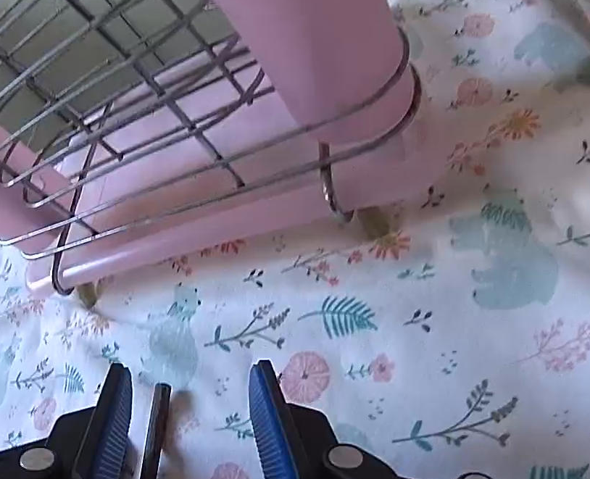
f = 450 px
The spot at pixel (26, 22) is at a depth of 90.1 centimetres.
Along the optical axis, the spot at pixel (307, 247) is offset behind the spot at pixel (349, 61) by 6.7 centimetres.
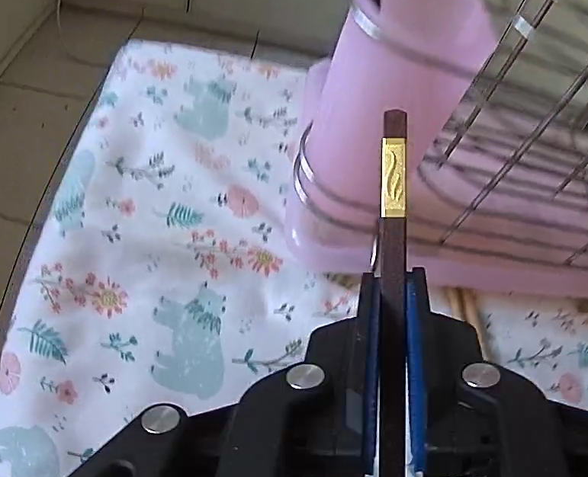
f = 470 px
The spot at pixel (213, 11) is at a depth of 106.3 centimetres.
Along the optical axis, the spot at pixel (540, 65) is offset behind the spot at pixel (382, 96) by 81.6 centimetres.
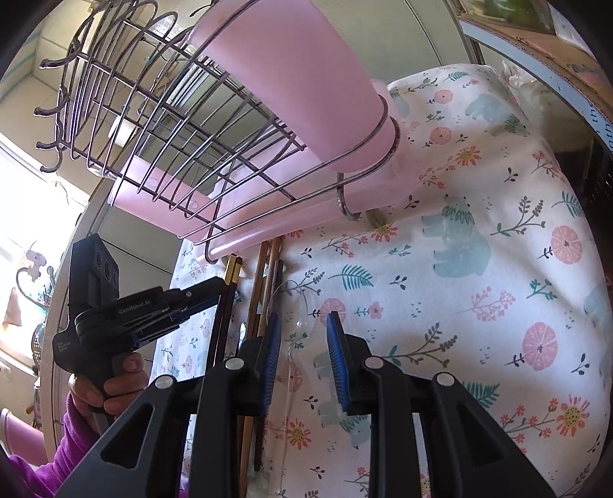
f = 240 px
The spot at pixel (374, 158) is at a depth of 12.9 centimetres.
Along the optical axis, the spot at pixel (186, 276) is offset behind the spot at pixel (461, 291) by 23.3 centimetres.
